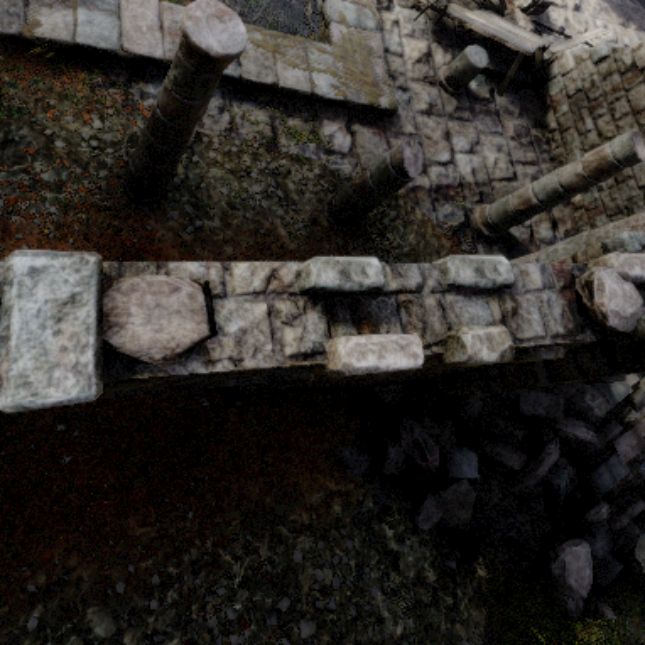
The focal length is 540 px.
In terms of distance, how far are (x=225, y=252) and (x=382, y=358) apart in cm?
509

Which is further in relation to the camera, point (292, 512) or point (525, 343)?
point (292, 512)

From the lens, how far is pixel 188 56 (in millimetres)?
4624

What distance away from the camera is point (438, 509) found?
8.40 meters

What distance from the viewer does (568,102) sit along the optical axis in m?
12.3

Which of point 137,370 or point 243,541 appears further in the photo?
point 243,541

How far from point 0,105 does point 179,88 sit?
12.1 feet

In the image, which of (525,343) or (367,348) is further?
(525,343)

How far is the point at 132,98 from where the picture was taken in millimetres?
8051

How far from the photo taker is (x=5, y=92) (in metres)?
7.04

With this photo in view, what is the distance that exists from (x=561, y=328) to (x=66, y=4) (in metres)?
8.25

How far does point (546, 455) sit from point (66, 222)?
7769mm

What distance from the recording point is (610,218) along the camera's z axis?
38.6 ft

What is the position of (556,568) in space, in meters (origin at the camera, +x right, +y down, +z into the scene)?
(3.45, 3.55, 8.95)

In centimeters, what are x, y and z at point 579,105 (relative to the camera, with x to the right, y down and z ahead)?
(585, -501, 1208)

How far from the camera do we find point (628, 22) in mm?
16036

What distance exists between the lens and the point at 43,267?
276cm

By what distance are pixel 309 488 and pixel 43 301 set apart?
5.74 meters

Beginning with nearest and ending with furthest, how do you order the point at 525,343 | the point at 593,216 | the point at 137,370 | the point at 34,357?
the point at 34,357 < the point at 137,370 < the point at 525,343 < the point at 593,216

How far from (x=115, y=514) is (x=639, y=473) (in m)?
8.74

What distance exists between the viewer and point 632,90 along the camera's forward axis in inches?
434

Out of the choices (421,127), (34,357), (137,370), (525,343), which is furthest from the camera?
(421,127)

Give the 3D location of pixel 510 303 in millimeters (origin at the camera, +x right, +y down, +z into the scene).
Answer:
(1530, -199, 4564)
